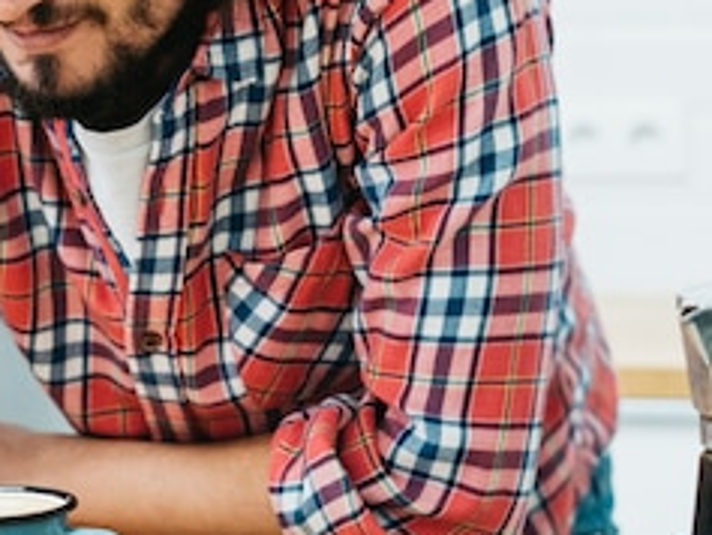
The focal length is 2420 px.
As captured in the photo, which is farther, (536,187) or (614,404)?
(614,404)

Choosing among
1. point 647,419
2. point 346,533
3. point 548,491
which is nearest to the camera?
point 346,533

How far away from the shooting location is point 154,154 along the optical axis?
1.59 m

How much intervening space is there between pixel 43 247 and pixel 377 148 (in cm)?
26

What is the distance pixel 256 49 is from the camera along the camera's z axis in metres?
1.58

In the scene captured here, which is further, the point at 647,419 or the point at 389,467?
the point at 647,419

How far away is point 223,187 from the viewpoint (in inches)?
64.0

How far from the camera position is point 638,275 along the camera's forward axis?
3022 millimetres

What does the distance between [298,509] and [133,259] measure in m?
0.22

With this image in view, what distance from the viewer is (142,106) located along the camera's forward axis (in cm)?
157

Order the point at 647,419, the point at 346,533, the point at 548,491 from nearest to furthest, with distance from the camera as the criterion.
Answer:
the point at 346,533, the point at 548,491, the point at 647,419

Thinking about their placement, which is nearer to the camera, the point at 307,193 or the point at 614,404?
the point at 307,193

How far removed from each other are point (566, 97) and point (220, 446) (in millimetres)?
1502

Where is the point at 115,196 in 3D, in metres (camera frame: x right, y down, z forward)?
(-0.16, -0.05, 1.62)

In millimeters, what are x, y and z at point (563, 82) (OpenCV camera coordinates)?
(262, -233, 3046)

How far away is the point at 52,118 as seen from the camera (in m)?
1.56

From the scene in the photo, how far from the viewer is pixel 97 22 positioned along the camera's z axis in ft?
4.82

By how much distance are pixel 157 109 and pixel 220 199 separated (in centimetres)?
8

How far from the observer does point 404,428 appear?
156 centimetres

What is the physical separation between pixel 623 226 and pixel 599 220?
0.03m

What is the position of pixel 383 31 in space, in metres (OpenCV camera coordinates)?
(0.02, -0.15, 1.55)

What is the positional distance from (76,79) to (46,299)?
24 cm

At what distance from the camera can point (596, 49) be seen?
302 centimetres
